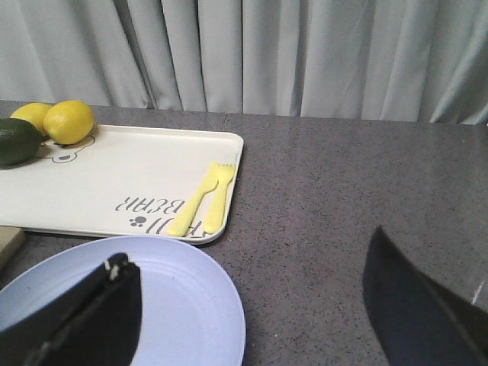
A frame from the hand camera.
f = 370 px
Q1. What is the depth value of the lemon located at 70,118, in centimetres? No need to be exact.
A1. 57 cm

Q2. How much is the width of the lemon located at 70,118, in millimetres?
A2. 74 mm

